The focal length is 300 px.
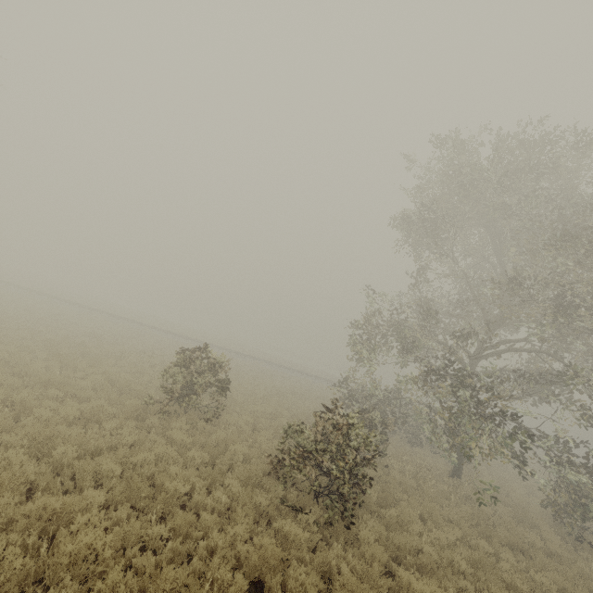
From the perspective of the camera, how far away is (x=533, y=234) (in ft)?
40.5

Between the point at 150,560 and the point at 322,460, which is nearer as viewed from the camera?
the point at 150,560

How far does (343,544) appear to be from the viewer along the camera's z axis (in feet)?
25.0

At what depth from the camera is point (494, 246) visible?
1723 cm

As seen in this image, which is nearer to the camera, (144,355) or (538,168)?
(538,168)

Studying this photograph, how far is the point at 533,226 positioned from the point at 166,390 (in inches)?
676

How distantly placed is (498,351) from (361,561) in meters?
12.6

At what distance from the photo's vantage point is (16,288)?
32.1 metres

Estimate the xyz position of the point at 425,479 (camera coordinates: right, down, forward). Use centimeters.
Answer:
(575, 814, 1320)

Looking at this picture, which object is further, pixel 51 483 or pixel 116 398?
pixel 116 398

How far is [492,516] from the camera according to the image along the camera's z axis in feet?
43.6

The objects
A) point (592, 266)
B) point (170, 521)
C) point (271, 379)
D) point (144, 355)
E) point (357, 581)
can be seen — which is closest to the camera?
point (357, 581)

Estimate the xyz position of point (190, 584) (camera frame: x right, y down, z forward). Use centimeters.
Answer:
(-172, 468, 482)

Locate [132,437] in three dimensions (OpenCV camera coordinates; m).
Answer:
(-5.11, 4.39, 9.21)

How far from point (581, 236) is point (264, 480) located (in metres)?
14.8

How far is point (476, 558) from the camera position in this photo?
336 inches

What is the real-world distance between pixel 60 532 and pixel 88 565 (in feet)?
2.56

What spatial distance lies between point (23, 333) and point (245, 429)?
13.7m

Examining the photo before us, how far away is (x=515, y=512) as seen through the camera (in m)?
13.1

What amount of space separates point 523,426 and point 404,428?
831cm

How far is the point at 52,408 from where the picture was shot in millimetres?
9445

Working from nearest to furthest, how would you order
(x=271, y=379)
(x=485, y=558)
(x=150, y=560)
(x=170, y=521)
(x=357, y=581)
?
1. (x=150, y=560)
2. (x=357, y=581)
3. (x=170, y=521)
4. (x=485, y=558)
5. (x=271, y=379)
